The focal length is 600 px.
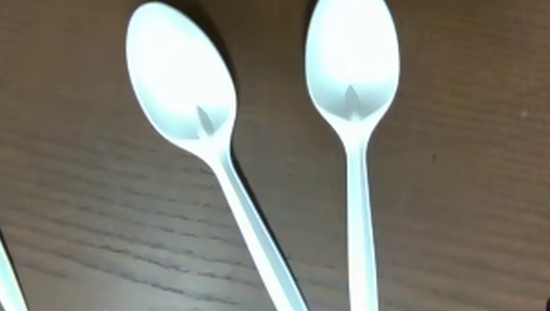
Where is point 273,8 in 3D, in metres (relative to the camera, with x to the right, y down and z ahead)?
(-0.001, -0.061, 0.241)

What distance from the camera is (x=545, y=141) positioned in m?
0.251

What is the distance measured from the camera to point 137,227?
0.249 metres

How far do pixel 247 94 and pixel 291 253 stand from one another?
0.069m

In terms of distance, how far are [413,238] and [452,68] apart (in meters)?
0.073

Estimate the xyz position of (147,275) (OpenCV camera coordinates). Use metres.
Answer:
(-0.054, 0.050, 0.252)

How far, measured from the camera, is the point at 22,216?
0.812ft

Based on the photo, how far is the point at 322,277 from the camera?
0.254 metres

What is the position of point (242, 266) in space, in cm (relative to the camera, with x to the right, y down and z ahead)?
(-1.4, 4.6, 25.3)

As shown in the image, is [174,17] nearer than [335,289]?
Yes

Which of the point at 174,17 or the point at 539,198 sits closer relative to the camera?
the point at 174,17

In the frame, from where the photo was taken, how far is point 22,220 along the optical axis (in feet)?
0.812

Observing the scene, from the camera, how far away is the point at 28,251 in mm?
249

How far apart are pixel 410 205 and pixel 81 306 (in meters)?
0.145

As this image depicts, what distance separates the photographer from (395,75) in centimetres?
23.5

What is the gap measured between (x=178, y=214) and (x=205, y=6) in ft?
0.286

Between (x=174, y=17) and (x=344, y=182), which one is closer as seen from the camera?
(x=174, y=17)

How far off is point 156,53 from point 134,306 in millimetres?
106

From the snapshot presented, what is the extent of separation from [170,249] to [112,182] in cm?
3.7

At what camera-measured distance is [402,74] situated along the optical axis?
0.246m

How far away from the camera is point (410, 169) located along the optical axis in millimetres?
251
